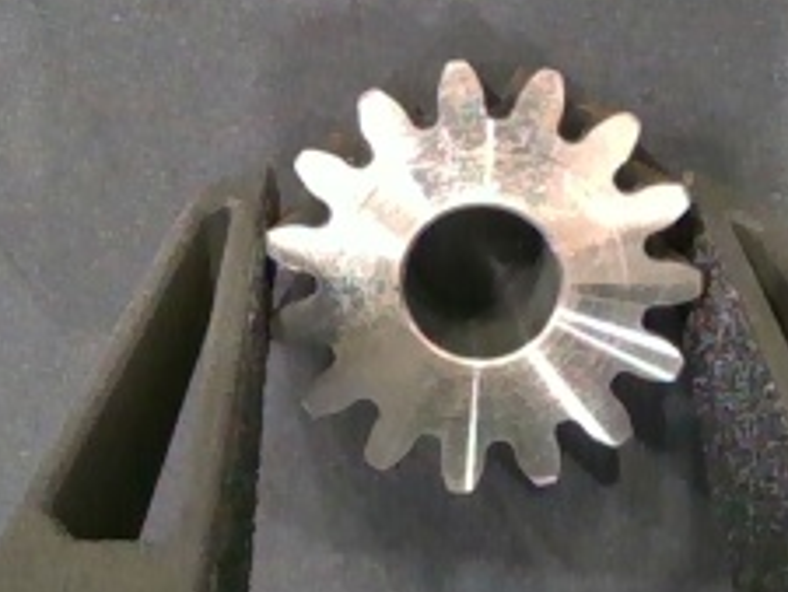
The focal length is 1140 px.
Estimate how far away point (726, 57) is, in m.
0.129
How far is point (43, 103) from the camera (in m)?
0.135
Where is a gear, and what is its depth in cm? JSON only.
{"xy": [492, 281], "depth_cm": 12.6}
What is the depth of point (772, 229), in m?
0.113
